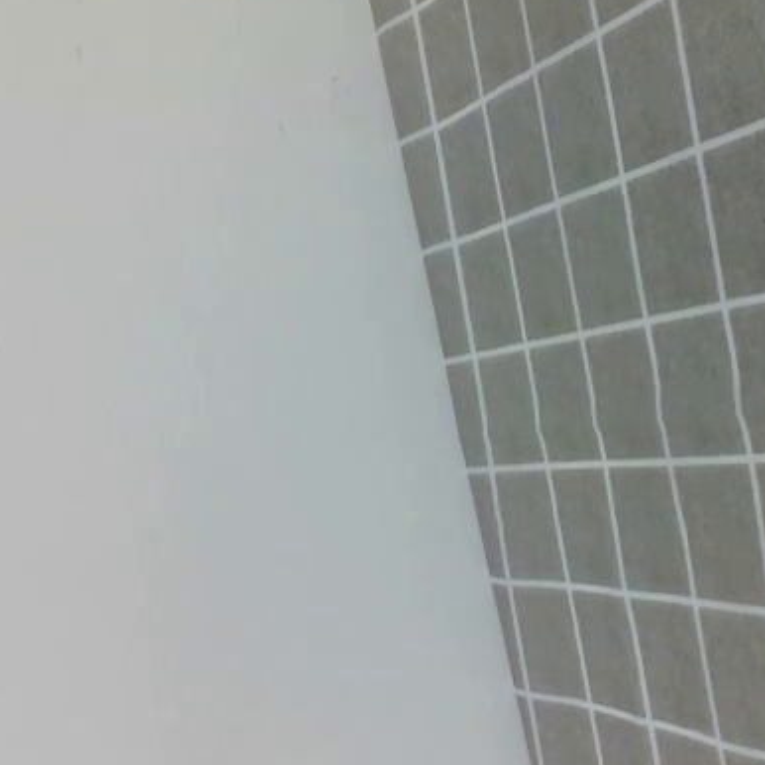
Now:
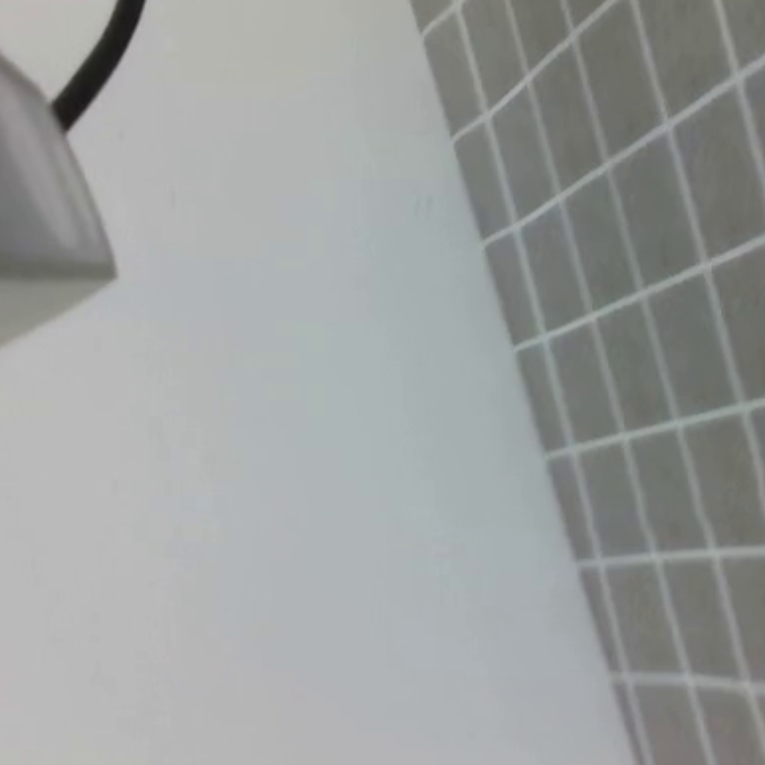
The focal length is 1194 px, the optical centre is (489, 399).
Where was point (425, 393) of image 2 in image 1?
[314, 193]
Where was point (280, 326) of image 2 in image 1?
[164, 102]
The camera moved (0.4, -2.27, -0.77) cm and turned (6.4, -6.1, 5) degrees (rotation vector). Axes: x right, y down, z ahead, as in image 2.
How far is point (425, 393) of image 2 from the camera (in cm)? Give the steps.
Same point in image 1: (314, 193)
Lens distortion: small
Without the rotation = (314, 193) rotated by (-6.4, 6.1, -5) degrees = (433, 340)
Shift in y = 340 − 393 = -53 px
Pixels from centre = 340 − 399 = -59 px
Depth = (focal length × move down − pixels from centre × move ahead) / shift = (1194 × (-2.27) − (-59) × (-0.77)) / (-53) = (-2710.38 − 45.43) / (-53) = -2755.81 / (-53) = 52.0 cm
